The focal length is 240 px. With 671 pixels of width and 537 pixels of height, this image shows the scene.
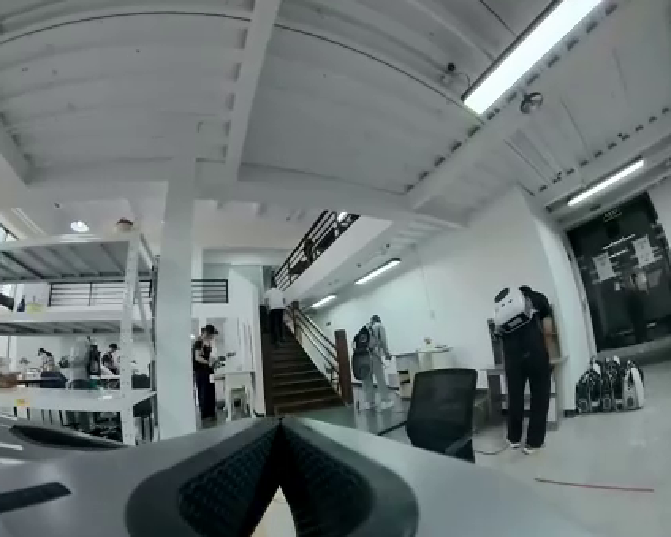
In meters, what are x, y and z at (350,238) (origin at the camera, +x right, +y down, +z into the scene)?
(0.235, -0.461, 3.737)

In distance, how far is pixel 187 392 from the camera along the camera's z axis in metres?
1.173

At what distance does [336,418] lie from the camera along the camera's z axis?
282.0 centimetres

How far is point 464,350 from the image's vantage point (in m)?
3.184

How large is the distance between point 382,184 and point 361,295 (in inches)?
118.53

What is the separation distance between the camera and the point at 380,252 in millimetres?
4356

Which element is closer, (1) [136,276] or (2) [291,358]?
(1) [136,276]

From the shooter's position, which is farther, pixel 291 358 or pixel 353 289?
pixel 353 289

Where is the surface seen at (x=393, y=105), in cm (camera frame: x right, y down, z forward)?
(47.8, -124.1, 171.5)

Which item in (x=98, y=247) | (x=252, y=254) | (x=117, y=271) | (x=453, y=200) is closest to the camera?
(x=98, y=247)

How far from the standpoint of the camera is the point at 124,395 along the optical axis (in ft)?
2.187

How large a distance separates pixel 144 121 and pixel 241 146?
29.19 inches

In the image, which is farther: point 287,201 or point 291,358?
point 291,358

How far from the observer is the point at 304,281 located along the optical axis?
5.081 meters

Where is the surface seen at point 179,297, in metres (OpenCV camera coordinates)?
(-1.011, 0.169, 1.341)

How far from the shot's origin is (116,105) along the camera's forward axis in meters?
1.047

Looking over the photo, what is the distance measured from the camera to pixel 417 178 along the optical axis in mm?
2619

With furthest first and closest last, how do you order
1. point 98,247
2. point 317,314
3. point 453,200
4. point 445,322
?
1. point 317,314
2. point 445,322
3. point 453,200
4. point 98,247

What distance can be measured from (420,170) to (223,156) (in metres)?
1.932

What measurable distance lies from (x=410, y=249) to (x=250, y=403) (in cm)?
362.5

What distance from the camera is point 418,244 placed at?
413.8 centimetres

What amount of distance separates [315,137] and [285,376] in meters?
3.514

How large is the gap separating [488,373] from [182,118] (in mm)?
3896
